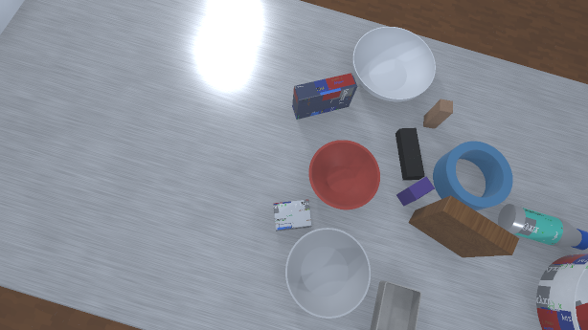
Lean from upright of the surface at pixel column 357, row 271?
34°

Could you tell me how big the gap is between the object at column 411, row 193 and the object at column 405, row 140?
0.8 cm

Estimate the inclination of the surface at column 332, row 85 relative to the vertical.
90°

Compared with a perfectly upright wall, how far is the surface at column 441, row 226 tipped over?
0°

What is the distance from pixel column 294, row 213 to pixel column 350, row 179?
10.9 cm

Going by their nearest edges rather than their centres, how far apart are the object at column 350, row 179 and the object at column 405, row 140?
4.9 cm

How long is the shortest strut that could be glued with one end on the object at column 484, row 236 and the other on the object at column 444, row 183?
3.8 cm

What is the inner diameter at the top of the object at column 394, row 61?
14.0 cm

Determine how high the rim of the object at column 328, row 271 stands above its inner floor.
3.9 cm

